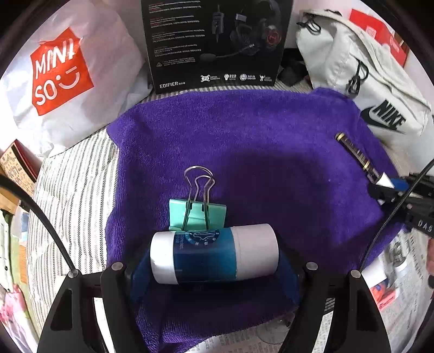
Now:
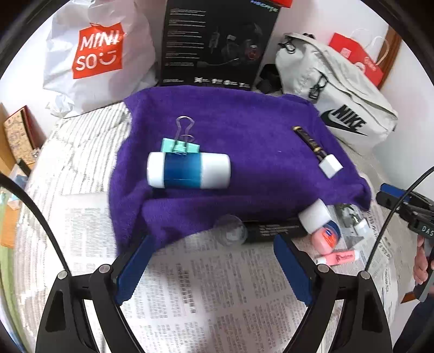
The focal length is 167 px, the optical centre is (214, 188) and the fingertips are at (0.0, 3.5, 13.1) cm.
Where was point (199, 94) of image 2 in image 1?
[209, 102]
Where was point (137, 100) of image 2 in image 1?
[122, 128]
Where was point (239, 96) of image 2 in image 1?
[263, 99]
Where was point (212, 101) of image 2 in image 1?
[229, 111]
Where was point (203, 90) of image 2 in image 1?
[214, 96]
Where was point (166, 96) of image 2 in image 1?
[165, 113]
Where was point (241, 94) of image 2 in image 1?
[266, 96]
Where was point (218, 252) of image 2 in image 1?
[250, 344]
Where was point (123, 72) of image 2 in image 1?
[98, 90]
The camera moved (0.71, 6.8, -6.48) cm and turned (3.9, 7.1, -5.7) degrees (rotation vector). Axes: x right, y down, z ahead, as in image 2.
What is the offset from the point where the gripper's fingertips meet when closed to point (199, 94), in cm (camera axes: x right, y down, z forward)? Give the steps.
In image 1: (209, 102)
Lens distortion: too large to triangulate
Estimated depth ≈ 23.7 cm
Right of the camera ≈ -2.4 cm
Down from the camera ≈ -15.2 cm
From the fingertips = (right, down, depth) − fingertips = (-2.4, -15.2, 23.7) − (0.0, 3.5, 13.1) = (-2.4, -18.7, 10.6) cm
Between the fingers? no
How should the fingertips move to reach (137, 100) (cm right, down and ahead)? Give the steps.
In image 1: (122, 128)
Lens distortion: too large to triangulate
Estimated depth ≈ 19.9 cm
Right of the camera ≈ -11.2 cm
Down from the camera ≈ -12.9 cm
From the fingertips = (right, down, depth) − fingertips = (-11.2, -12.9, 19.9) − (0.0, 3.5, 13.1) = (-11.2, -16.4, 6.8) cm
Between the fingers? no
